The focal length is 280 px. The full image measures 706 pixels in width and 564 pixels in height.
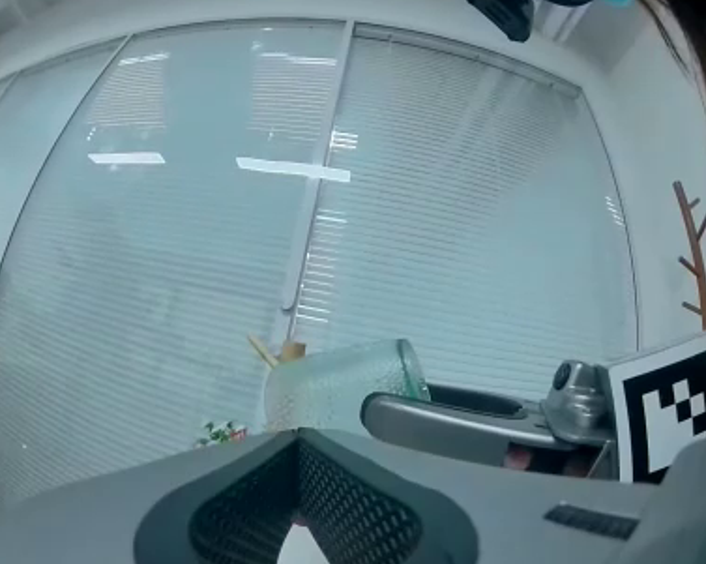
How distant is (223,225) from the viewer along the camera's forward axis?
675mm

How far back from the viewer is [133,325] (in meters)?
0.584

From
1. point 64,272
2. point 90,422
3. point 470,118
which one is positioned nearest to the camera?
point 90,422

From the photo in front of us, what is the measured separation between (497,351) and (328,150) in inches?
27.53

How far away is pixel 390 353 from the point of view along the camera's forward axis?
0.568 ft

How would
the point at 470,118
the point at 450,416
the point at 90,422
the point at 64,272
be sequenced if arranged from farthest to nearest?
1. the point at 470,118
2. the point at 64,272
3. the point at 90,422
4. the point at 450,416

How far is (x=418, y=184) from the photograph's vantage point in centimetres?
77.3

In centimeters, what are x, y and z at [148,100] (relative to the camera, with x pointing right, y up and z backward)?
(-72.5, 68.6, -77.0)

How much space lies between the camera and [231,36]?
894mm

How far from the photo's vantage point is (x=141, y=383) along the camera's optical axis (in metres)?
0.552

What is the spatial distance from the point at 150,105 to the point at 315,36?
696mm

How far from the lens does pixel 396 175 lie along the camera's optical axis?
0.773 m

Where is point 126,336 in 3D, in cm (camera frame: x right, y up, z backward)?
(-57.0, -14.1, -57.4)

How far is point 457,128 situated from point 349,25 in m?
0.656

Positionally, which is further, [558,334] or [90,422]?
[558,334]

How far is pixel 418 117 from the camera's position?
2.763 ft

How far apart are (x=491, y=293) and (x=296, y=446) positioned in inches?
28.67

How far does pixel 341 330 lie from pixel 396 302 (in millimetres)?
147

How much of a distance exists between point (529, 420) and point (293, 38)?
4.384ft

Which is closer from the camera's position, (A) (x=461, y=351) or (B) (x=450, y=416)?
(B) (x=450, y=416)

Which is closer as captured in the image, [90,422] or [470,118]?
[90,422]

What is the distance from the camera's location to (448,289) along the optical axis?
70.4cm

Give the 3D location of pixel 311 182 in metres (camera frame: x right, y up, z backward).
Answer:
(-0.105, 0.266, -0.726)
